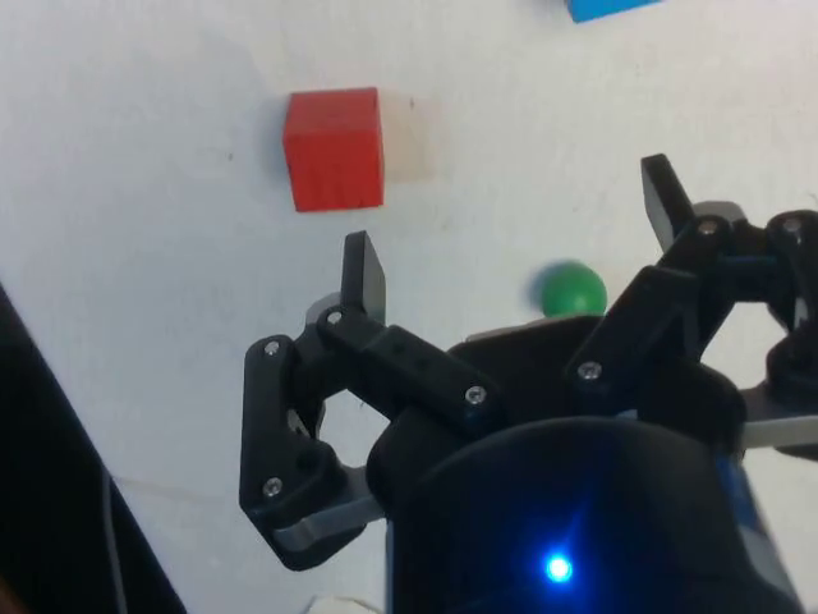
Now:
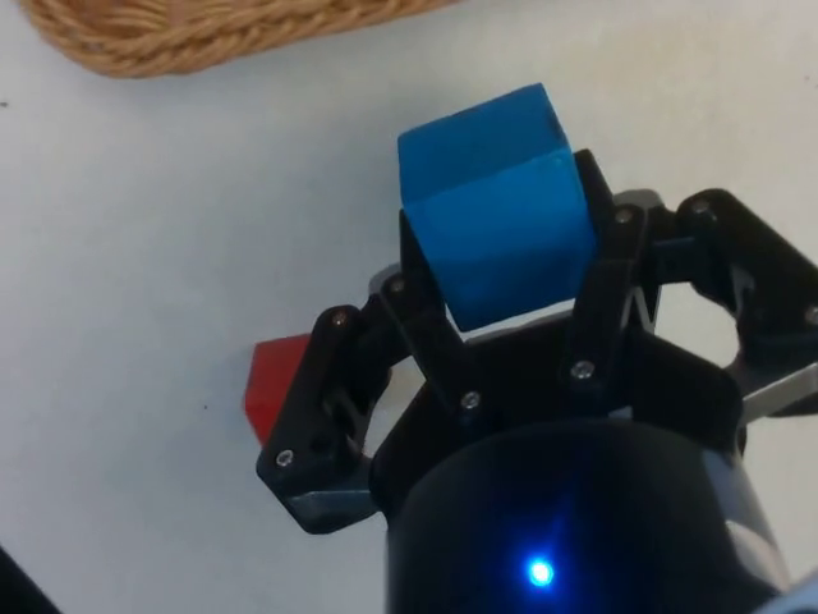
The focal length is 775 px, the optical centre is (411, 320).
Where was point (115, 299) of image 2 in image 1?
[166, 25]
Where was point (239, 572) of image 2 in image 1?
[232, 340]
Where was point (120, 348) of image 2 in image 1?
[162, 80]
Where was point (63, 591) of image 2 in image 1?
[57, 340]
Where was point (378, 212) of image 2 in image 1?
out of view
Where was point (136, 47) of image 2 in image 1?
out of view
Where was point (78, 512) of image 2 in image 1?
[89, 255]
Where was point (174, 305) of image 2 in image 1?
[221, 40]
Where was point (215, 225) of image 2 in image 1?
out of view
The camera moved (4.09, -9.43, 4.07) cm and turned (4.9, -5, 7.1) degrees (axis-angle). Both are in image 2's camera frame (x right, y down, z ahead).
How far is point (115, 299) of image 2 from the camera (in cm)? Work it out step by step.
In image 1: (166, 25)
Lens distortion: small
With the camera's turn undone = (166, 25) rotated by (-4.9, 5, -7.1) degrees = (215, 131)
Disparity in y = 131 - 299 = -168 px
Pixels from centre = 131 - 320 = -189 px
Depth = (focal length × move down - pixels from centre × move ahead) / disparity = (775 × (-9.43) - (-189) × 4.07) / (-168) = (-7308.25 - (-769.23)) / (-168) = -6539.02 / (-168) = 38.9 cm
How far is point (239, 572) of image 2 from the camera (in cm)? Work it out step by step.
In image 1: (232, 340)
Lens distortion: small
With the camera's turn undone = (232, 340) rotated by (-4.9, 5, -7.1) degrees = (309, 423)
Disparity in y = 423 - 572 = -149 px
Pixels from centre = 423 - 320 = 103 px
Depth = (focal length × move down - pixels from centre × move ahead) / disparity = (775 × (-9.43) - 103 × 4.07) / (-149) = (-7308.25 - 419.21) / (-149) = -7727.46 / (-149) = 51.9 cm
